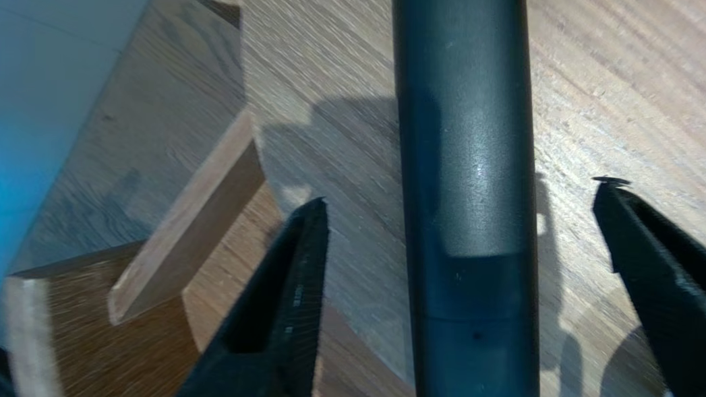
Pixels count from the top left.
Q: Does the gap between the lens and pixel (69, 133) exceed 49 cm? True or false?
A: True.
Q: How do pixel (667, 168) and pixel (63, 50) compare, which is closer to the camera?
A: Pixel (667, 168).
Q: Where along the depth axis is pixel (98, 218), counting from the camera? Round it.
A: 85 cm.
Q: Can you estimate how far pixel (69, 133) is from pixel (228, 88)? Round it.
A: 32 cm.
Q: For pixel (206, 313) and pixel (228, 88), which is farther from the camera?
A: Pixel (228, 88).
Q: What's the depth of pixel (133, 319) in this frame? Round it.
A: 28 cm.
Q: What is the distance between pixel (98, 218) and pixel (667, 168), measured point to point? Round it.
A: 92 cm.
